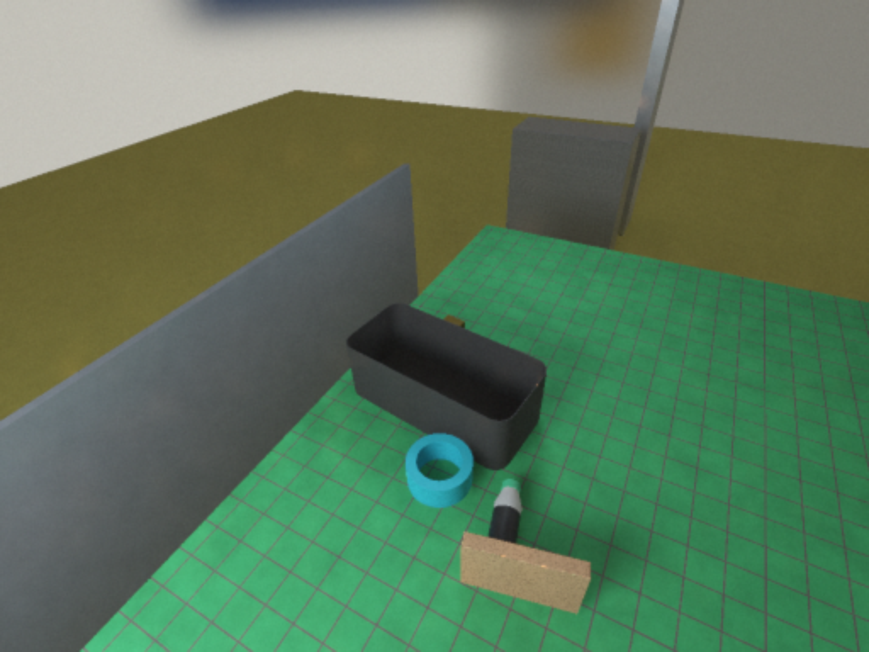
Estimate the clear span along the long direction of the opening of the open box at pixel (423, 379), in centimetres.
35.3
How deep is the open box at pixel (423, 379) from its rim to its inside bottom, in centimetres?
12.6
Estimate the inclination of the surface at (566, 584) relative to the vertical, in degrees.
0
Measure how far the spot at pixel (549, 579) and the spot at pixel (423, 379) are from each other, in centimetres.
47.3
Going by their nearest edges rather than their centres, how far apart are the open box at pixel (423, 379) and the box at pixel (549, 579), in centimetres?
17.3
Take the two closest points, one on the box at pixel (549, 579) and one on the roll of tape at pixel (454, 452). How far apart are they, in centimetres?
10.0
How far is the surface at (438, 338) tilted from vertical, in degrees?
0
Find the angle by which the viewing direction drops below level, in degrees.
39
